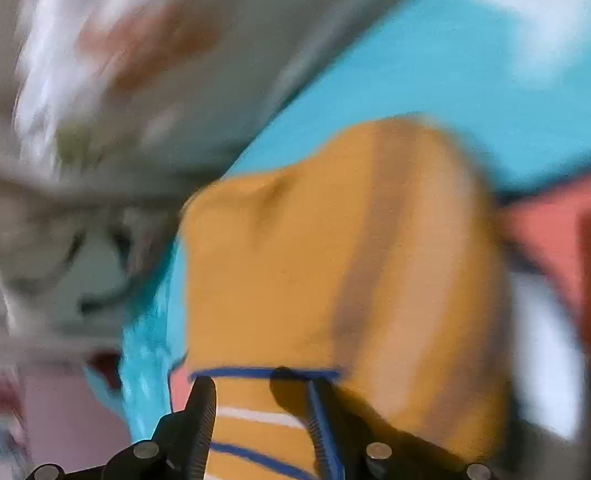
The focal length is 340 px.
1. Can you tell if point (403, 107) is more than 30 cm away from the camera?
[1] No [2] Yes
1
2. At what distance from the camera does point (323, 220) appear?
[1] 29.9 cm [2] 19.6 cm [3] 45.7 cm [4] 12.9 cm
4
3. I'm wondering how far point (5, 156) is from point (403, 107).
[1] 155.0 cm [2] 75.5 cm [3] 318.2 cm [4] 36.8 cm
4
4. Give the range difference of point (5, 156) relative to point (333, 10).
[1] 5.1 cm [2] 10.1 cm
2
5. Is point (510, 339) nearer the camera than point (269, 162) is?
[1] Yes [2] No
1
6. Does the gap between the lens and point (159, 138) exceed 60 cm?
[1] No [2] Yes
1
